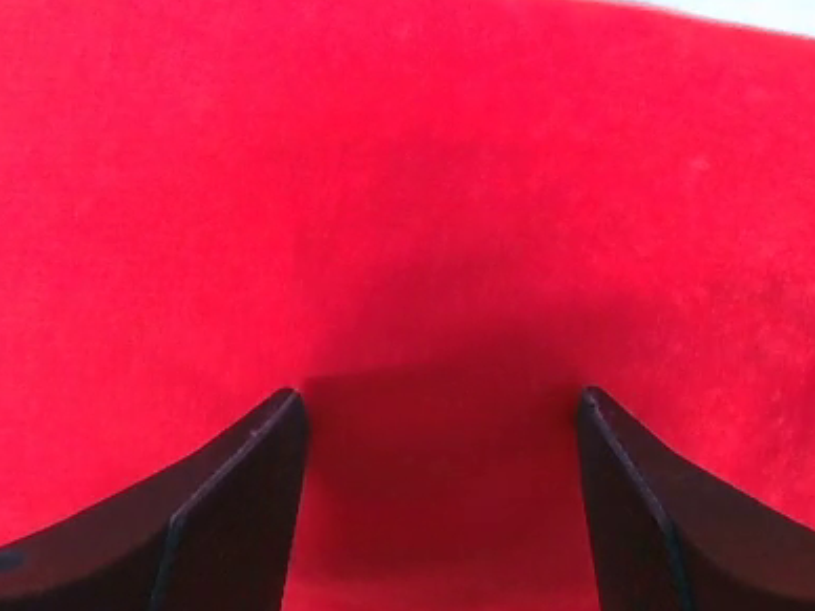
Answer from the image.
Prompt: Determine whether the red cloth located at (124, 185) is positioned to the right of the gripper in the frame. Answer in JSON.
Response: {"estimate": false}

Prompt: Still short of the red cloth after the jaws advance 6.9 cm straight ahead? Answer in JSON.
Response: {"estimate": false}

